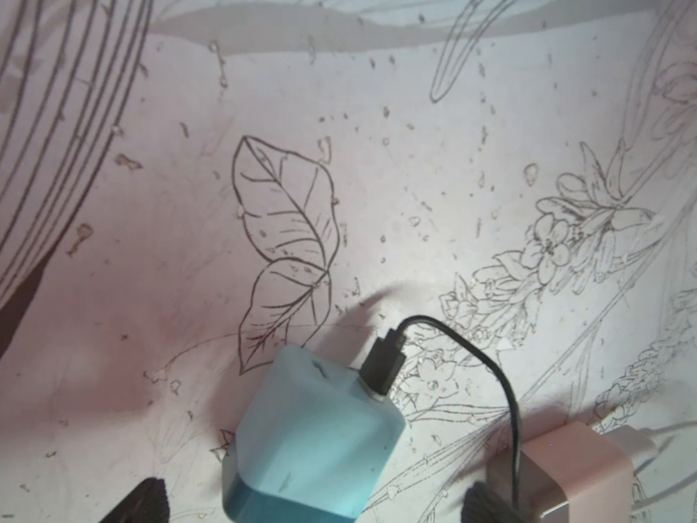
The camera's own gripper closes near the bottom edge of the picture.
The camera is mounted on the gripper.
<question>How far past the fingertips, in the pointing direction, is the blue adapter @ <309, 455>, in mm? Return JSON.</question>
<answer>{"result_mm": 9}</answer>
